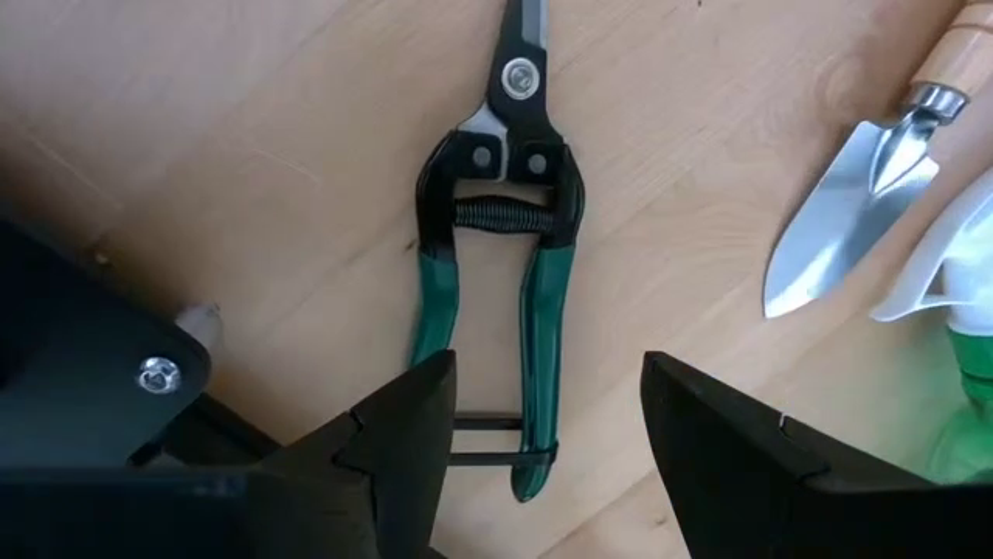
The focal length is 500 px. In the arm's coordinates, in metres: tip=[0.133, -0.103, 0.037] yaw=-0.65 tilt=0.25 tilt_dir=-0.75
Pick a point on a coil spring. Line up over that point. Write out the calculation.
Coil spring: at (498, 215)
Where the gripper would land: (494, 289)
Offset right in the image: about -0.001 m
Offset up in the image: about 0.024 m
Image right, in the arm's axes = (cos(yaw), sin(yaw)) = (cos(-0.65), sin(-0.65)) = (0.796, -0.605)
Image up, in the arm's axes = (-sin(yaw), cos(yaw)) = (0.605, 0.796)
Move = offset right * image right + offset up * image up = -0.001 * (0.796, -0.605) + 0.024 * (0.605, 0.796) = (0.014, 0.020) m
Goal = tip + move = (0.133, -0.103) + (0.014, 0.020) = (0.147, -0.083) m
Distance to move = sqrt(0.014^2 + 0.020^2) = 0.024 m
Lined up before moving (within 0.02 m)? 0.024 >= 0.02, so no
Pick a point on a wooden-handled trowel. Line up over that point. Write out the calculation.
Wooden-handled trowel: at (880, 173)
Where the gripper would land: (494, 289)
Offset right in the image: about 0.126 m
Offset up in the image: about 0.032 m
Image right, in the arm's axes = (cos(yaw), sin(yaw)) = (cos(-0.65), sin(-0.65)) = (0.796, -0.605)
Image up, in the arm's axes = (-sin(yaw), cos(yaw)) = (0.605, 0.796)
Move = offset right * image right + offset up * image up = 0.126 * (0.796, -0.605) + 0.032 * (0.605, 0.796) = (0.120, -0.051) m
Goal = tip + move = (0.133, -0.103) + (0.120, -0.051) = (0.253, -0.154) m
Distance to move = sqrt(0.120^2 + (-0.051)^2) = 0.130 m
Lined up before moving (within 0.02 m)? 0.130 >= 0.02, so no
